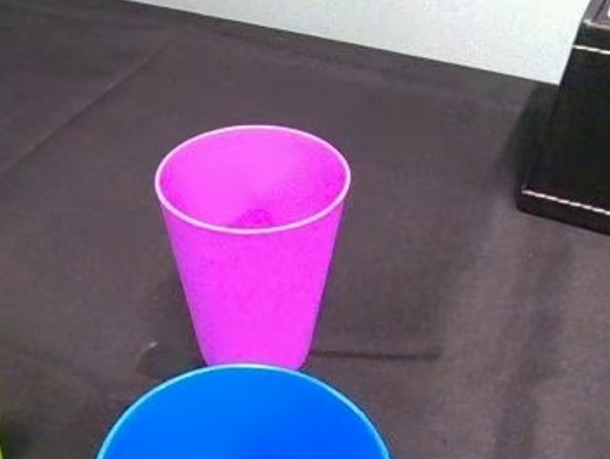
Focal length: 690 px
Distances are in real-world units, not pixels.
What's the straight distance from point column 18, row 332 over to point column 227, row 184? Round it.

11 cm.

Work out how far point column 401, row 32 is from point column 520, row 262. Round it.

50 cm.

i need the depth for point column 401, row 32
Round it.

78 cm.

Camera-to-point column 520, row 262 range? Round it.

33 cm.

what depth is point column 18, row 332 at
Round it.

28 cm.

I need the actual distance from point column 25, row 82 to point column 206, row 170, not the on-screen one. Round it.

26 cm.

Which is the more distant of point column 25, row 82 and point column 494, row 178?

Point column 25, row 82.

